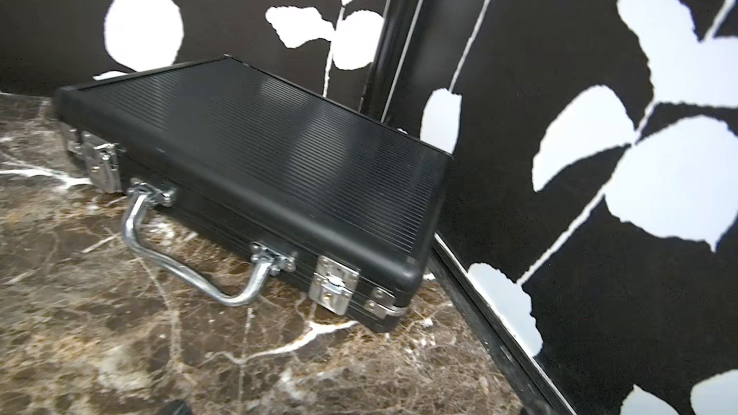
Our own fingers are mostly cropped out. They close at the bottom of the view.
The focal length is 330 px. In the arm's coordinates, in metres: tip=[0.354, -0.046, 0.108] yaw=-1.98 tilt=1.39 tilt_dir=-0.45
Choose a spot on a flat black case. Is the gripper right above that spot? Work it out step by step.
Flat black case: at (283, 165)
Spot straight below the gripper: below the picture
Error right in the picture ≈ -0.048 m
Error up in the picture ≈ 0.180 m
Picture right, in the arm's axes = (cos(yaw), sin(yaw)) = (cos(-1.98), sin(-1.98)) = (-0.398, -0.917)
Picture up, in the arm's axes = (-sin(yaw), cos(yaw)) = (0.917, -0.398)
Move = error right · picture right + error up · picture up = -0.048 · (-0.398, -0.917) + 0.180 · (0.917, -0.398) = (0.184, -0.028) m
Target = tip + move = (0.354, -0.046) + (0.184, -0.028) = (0.538, -0.074) m
Length of the move = √(0.184² + (-0.028)²) = 0.186 m
Lined up (within 0.02 m)? 0.186 ≥ 0.02, so no
